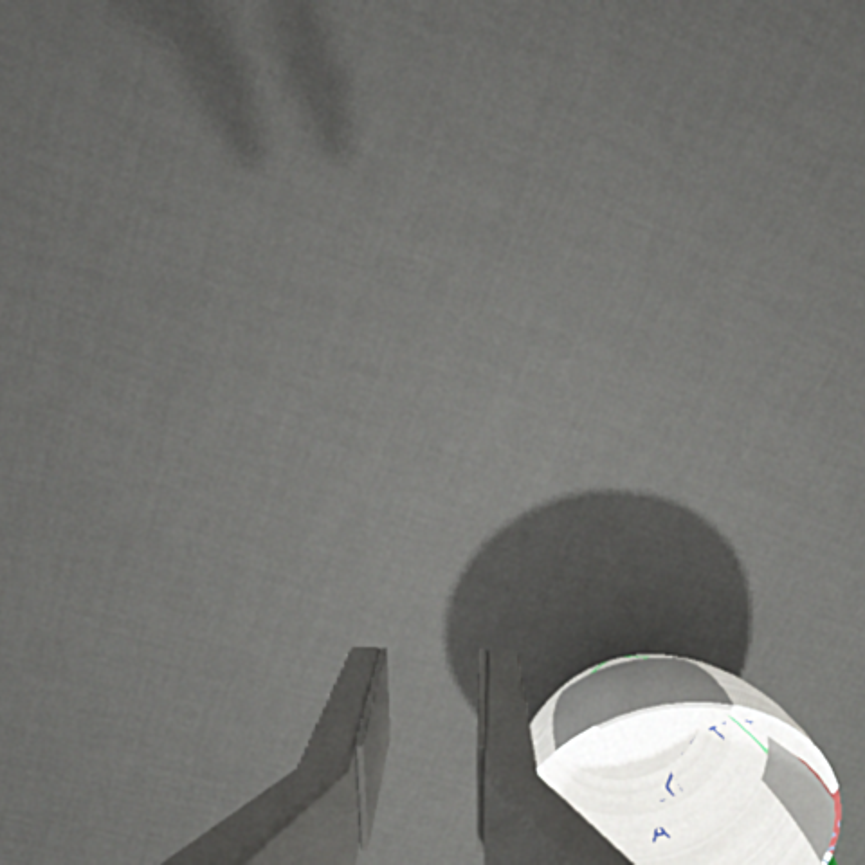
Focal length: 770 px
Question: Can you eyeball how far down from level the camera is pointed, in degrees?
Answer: 69 degrees

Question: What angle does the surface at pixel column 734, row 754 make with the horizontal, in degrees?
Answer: 53 degrees

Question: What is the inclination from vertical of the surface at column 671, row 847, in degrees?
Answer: 30 degrees

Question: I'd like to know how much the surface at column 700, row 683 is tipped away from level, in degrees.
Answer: 82 degrees

